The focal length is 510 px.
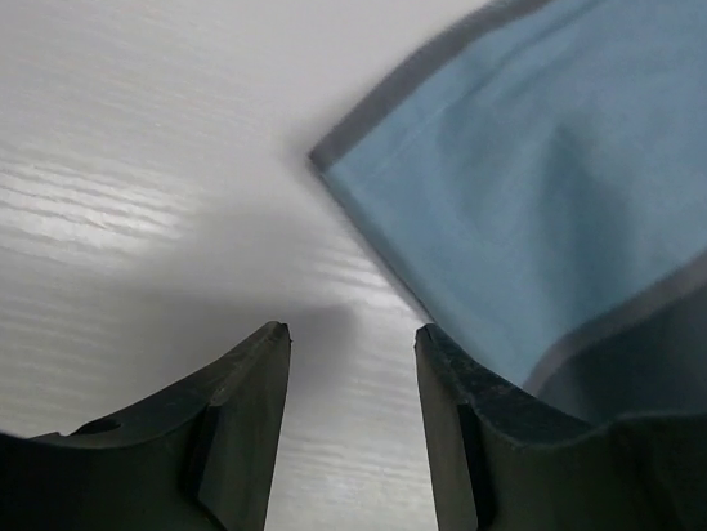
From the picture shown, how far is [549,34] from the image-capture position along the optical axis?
0.187m

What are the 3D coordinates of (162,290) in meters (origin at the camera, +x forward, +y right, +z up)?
(0.158, -0.059, -0.008)

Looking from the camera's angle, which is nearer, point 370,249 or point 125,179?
point 125,179

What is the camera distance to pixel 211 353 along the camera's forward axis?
16.2 cm

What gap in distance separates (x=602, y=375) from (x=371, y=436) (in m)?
0.090

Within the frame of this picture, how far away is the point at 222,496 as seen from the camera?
86 millimetres

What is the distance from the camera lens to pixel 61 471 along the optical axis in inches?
1.78

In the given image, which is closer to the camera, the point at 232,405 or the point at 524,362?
the point at 232,405

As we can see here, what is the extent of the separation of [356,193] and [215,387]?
9.6cm

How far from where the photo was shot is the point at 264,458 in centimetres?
11.8

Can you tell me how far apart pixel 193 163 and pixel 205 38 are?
1.57 inches

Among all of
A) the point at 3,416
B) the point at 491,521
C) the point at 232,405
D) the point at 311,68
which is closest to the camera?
the point at 491,521

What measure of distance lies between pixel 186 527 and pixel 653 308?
0.571 ft

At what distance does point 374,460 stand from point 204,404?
0.105 meters

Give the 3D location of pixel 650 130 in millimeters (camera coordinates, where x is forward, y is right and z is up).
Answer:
(182, 110, 50)

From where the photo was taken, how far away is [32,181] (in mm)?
150

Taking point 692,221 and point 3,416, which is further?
point 692,221

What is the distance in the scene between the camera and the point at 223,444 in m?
0.087

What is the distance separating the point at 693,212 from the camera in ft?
0.595

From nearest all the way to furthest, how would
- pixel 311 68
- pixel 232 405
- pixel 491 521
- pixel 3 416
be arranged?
1. pixel 491 521
2. pixel 232 405
3. pixel 3 416
4. pixel 311 68

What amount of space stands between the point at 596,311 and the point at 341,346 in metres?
0.097

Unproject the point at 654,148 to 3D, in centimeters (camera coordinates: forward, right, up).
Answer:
(18.1, 11.1, 4.3)

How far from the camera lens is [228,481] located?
0.293 feet
